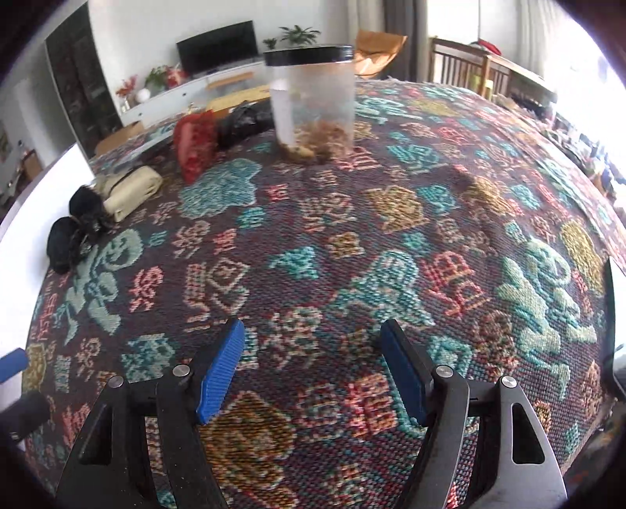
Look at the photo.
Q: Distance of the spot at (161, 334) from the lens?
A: Estimated at 13.4 centimetres.
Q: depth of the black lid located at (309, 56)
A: Somewhere near 14.3 centimetres.
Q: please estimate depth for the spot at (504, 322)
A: I'd estimate 11.1 centimetres.
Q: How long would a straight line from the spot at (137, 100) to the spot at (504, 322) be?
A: I get 334.1 centimetres.
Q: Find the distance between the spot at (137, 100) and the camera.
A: Close to 181.5 centimetres.
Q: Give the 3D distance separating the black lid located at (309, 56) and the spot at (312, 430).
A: My estimate is 25.0 centimetres.
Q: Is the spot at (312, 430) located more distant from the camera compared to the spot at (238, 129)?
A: No
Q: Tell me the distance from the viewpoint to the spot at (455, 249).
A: Roughly 15.0 centimetres.
